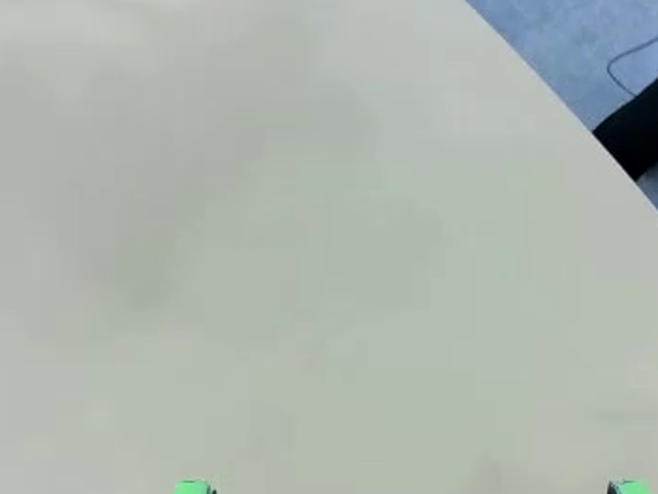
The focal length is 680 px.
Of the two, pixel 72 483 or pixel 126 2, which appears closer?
pixel 72 483

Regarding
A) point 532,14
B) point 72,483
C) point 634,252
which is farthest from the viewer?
point 532,14

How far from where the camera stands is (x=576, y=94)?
1.619 m

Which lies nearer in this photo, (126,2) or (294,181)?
(294,181)

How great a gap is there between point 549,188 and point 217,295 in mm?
265

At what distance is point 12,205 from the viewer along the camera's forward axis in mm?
471

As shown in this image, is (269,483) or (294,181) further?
(294,181)

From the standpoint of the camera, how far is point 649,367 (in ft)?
1.549

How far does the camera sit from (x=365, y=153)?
507mm

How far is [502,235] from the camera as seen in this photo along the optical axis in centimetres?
49.5

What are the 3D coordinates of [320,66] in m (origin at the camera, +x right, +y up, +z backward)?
(-0.008, 0.143, -0.528)

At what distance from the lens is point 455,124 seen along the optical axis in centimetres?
52.3

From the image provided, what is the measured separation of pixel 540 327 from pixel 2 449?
0.389m

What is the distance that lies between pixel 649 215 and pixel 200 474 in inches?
15.74

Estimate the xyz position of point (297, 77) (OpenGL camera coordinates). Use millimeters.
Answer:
(-25, 132, -523)

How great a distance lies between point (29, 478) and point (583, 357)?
0.401m

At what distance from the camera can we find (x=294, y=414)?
0.440m

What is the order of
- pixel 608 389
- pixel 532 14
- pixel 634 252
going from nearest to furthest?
pixel 608 389 < pixel 634 252 < pixel 532 14

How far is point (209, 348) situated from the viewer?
1.475ft

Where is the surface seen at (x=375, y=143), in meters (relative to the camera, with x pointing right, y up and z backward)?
(0.034, 0.078, -0.510)

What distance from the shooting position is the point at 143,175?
0.486 m

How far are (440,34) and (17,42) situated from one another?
35.4 centimetres

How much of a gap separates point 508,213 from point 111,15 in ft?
1.178
